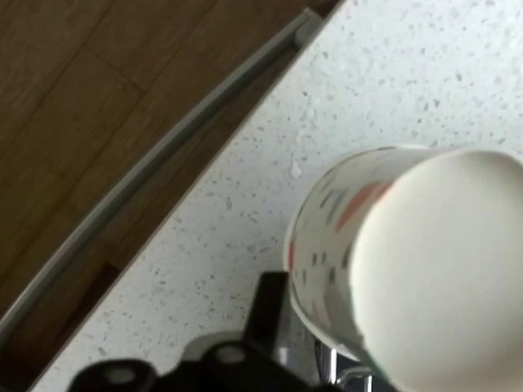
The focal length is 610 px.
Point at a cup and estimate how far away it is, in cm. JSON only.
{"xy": [450, 265], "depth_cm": 14.2}
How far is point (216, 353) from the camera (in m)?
0.114
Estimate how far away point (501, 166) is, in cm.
13.5
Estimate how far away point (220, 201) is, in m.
0.324
